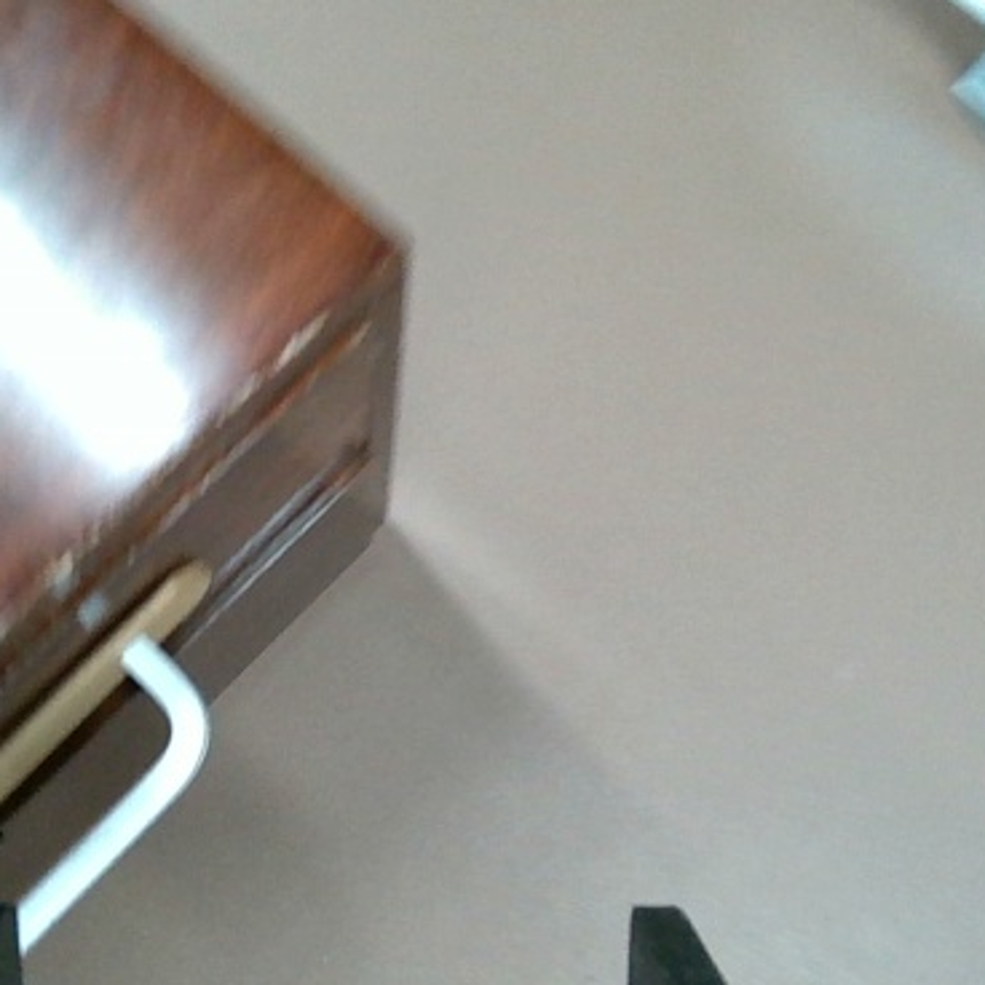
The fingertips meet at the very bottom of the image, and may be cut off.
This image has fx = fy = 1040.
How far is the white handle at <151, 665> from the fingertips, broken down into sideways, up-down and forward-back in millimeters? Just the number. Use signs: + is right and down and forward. (-43, -34, 72)
